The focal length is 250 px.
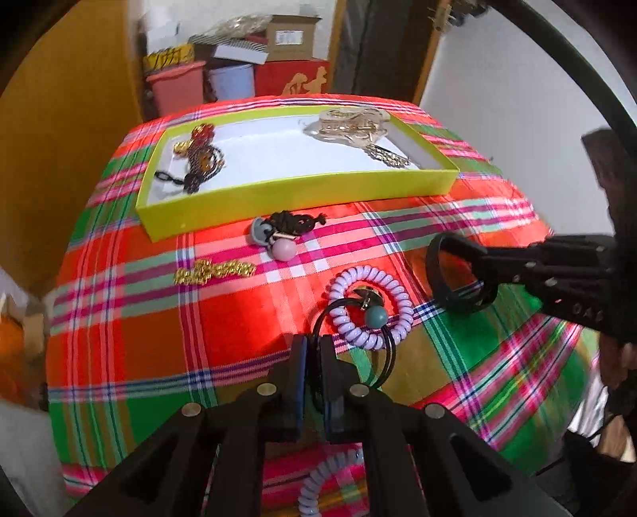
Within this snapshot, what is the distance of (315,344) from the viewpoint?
0.117m

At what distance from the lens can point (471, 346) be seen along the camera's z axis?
0.134m

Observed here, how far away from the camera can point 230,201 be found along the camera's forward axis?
0.150 metres

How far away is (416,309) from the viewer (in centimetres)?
14.5

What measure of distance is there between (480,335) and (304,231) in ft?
0.463

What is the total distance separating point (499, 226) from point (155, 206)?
0.313m

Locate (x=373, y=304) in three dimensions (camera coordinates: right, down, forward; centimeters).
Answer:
(3.2, 1.5, 13.2)

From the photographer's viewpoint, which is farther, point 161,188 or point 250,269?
point 161,188

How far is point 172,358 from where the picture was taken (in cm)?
11.2

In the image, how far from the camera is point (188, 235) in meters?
0.157

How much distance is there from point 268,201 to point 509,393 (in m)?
0.219

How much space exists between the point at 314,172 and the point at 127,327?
0.194 metres

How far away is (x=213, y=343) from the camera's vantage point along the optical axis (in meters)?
0.121

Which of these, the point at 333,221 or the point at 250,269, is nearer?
the point at 250,269

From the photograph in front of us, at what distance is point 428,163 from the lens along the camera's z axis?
0.750 feet

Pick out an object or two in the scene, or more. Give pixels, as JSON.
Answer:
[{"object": "thin black hair tie", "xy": [388, 358]}, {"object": "lilac coil tie", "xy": [370, 306]}]

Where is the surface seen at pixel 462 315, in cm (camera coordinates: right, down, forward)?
(10.1, 2.6, 14.6)
